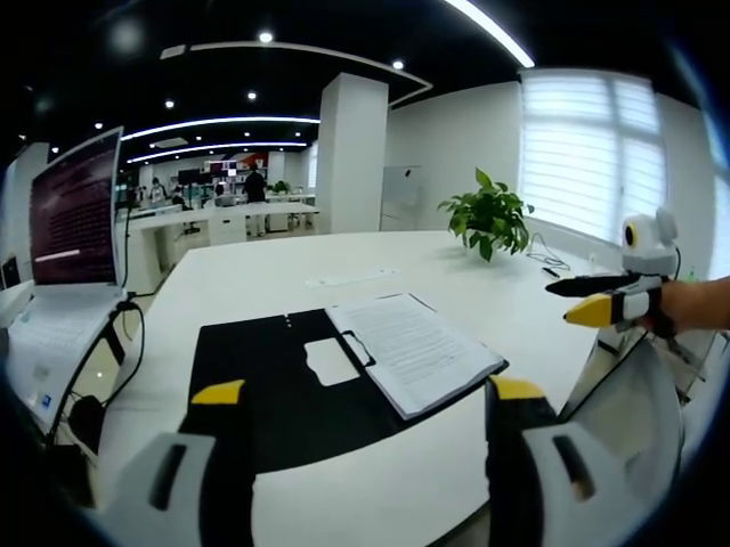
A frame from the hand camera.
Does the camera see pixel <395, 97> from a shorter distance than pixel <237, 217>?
nope

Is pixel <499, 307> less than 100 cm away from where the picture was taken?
yep

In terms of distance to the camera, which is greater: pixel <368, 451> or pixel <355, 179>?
pixel <355, 179>

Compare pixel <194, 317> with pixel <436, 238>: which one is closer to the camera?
pixel <194, 317>

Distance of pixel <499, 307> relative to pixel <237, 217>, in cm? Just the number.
227

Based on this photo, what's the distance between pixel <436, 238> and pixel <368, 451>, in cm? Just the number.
123

